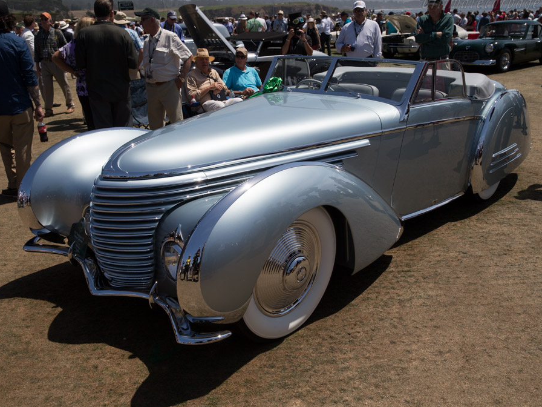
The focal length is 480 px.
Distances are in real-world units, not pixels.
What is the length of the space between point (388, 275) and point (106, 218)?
1998 mm

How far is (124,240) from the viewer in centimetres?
266

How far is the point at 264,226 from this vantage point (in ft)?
7.86

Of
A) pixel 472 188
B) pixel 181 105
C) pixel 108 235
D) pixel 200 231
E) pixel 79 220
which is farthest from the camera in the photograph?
pixel 181 105

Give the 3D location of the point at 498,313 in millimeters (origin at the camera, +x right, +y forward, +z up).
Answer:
(1392, 2975, -671)

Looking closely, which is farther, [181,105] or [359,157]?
[181,105]

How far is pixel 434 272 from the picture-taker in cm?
351

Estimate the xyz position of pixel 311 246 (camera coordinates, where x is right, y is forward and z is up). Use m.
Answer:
(0.24, 2.85, -0.25)

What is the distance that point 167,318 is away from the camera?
3025 mm

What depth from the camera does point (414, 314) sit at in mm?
3015

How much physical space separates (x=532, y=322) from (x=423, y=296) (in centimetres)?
63

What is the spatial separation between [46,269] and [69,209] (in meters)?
0.76

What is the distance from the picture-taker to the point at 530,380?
240cm

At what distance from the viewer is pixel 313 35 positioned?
11.3m

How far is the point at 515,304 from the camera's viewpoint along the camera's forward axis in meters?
3.05

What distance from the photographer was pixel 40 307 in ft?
10.6

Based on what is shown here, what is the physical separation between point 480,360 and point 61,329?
2.44 metres

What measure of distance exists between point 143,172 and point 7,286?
1701mm

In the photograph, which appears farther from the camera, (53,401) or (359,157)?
(359,157)

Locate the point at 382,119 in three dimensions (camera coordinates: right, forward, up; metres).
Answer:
(0.78, 3.40, 0.59)

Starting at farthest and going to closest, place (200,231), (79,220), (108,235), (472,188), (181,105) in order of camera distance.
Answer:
(181,105), (472,188), (79,220), (108,235), (200,231)

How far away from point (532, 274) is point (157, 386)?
8.64 feet

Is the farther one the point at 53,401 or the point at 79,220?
the point at 79,220
